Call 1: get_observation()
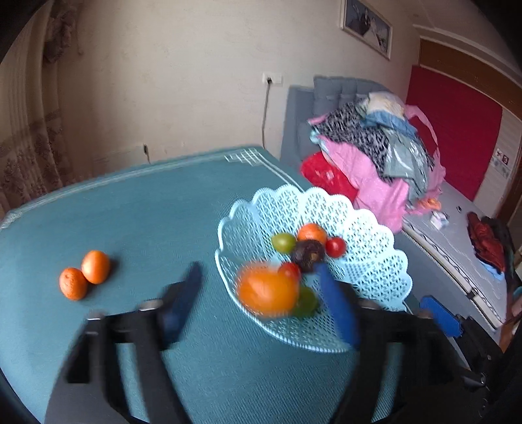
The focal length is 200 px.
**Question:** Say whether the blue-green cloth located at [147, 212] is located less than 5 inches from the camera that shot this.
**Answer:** no

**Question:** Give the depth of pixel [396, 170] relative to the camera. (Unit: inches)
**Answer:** 35.1 inches, roughly.

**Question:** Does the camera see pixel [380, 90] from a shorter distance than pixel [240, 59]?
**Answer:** no

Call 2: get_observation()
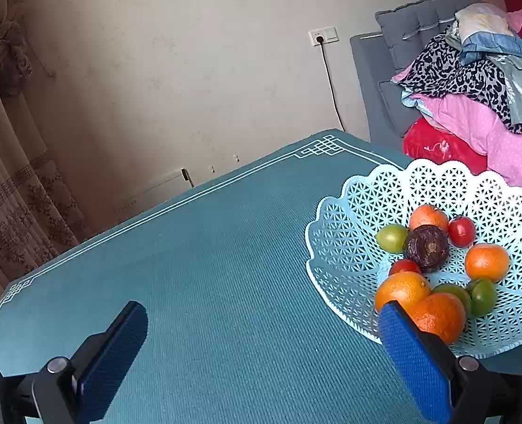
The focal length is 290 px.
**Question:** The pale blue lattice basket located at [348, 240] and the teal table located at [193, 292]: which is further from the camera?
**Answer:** The teal table is the farther one.

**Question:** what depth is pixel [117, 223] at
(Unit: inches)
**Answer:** The camera is 55.2 inches from pixel [117, 223].

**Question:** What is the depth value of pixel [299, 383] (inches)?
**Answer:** Maybe 7.1 inches.

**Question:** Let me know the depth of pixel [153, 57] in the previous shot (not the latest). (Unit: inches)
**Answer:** Estimated at 32.2 inches.

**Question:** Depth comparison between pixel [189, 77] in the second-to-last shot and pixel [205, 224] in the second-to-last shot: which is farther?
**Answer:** I think pixel [189, 77] in the second-to-last shot.

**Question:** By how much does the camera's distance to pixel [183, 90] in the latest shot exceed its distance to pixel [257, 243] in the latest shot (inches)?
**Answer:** 36.5 inches farther.

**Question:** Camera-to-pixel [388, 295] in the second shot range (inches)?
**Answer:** 6.9 inches from the camera.

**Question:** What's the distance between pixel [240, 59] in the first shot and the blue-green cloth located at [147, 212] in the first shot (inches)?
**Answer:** Close to 53.2 inches.

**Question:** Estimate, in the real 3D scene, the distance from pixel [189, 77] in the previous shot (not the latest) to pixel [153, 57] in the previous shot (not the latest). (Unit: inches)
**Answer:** Straight line: 11.5 inches.

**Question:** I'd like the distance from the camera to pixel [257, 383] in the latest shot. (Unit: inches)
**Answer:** It's roughly 7.5 inches from the lens.

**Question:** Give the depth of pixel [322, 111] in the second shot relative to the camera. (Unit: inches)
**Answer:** It's 60.8 inches away.

